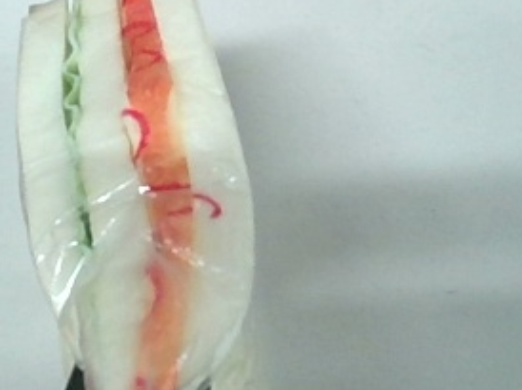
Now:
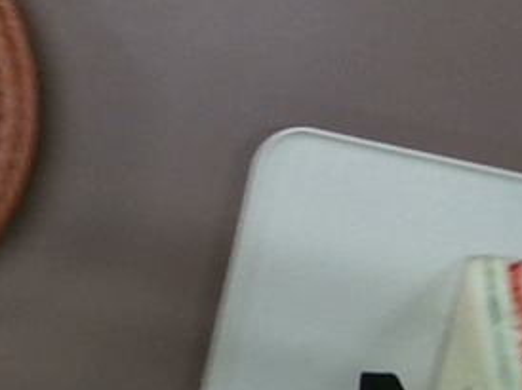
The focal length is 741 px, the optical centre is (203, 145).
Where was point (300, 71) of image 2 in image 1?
out of view
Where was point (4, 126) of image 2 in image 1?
out of view
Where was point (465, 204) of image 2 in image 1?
out of view
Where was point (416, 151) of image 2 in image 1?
out of view
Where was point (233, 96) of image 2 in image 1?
out of view
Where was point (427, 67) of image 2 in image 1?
out of view
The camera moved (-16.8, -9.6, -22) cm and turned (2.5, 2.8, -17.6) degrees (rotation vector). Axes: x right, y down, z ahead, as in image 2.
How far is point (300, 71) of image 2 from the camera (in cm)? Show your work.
Same point in image 1: out of view, so can't triangulate
Depth by eye ≈ 52.3 cm
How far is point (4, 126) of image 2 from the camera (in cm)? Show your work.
Same point in image 1: out of view, so can't triangulate
Depth by eye ≈ 47.6 cm
